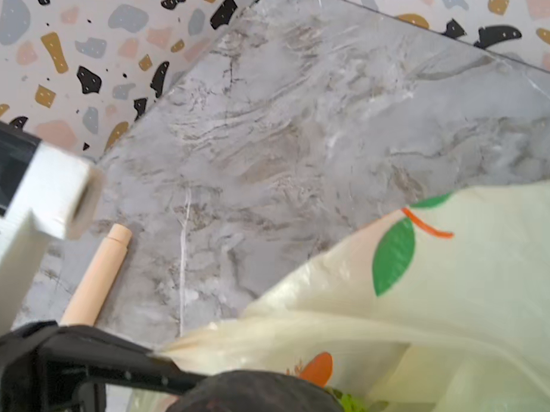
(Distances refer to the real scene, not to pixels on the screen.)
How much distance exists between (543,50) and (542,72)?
0.03m

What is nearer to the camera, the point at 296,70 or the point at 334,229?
the point at 334,229

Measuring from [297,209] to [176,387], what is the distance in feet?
1.01

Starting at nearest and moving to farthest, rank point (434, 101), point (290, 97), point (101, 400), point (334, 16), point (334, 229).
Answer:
1. point (101, 400)
2. point (334, 229)
3. point (434, 101)
4. point (290, 97)
5. point (334, 16)

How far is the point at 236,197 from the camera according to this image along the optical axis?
1.574ft

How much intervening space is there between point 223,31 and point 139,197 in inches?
13.47

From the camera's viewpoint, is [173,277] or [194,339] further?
[173,277]

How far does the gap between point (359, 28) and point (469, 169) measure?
0.813 ft

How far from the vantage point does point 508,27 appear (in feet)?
1.59

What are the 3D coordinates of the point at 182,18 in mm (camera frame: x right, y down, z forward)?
(-149, -273, 637)

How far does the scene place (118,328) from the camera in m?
0.43

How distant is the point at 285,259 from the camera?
0.43 m

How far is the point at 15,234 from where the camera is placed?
0.14 metres

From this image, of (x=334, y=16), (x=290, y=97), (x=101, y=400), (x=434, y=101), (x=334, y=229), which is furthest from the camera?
(x=334, y=16)

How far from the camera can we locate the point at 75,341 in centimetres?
15.2

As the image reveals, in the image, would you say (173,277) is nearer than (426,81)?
Yes

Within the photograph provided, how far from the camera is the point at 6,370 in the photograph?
0.12 metres

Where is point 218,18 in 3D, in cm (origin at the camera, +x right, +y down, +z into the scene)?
(-9.7, -29.3, 68.8)

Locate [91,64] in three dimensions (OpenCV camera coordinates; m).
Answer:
(-0.264, -0.188, 0.567)

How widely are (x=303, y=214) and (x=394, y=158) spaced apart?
4.55 inches

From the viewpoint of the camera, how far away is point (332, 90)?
0.52 meters

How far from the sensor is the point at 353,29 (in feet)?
1.86

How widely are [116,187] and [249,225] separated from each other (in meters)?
0.21
